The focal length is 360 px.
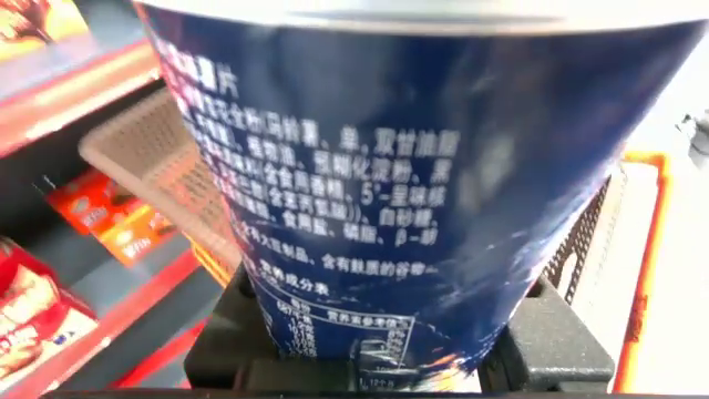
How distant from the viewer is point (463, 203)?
4.2cm

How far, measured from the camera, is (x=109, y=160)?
0.39m

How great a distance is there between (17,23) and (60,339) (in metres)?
0.49

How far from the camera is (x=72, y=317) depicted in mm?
589

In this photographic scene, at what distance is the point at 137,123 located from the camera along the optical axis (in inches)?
16.78

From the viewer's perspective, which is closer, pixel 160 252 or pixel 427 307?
pixel 427 307

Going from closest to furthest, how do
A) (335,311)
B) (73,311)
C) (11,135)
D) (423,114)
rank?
1. (423,114)
2. (335,311)
3. (11,135)
4. (73,311)

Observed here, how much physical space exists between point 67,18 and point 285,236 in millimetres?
509

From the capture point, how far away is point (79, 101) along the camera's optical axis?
0.37 metres

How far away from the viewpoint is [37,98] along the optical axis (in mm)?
350

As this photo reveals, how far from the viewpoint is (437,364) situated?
0.227ft

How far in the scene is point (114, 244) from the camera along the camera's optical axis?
1.996ft

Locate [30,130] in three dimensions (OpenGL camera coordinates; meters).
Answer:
(-0.319, 0.068, -0.350)

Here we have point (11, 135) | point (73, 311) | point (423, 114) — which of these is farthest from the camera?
point (73, 311)

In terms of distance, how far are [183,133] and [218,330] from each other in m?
0.45

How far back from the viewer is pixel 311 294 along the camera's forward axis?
0.06 m

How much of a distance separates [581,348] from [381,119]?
66 millimetres

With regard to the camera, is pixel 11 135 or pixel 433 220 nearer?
pixel 433 220

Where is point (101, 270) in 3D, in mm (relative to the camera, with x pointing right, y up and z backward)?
(-464, -129, -653)

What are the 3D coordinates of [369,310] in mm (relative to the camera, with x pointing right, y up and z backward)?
(2, -17, -56)

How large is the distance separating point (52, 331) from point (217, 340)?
707 millimetres

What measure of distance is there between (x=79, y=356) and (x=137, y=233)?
22.6 cm

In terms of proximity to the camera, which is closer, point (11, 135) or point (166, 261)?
point (11, 135)
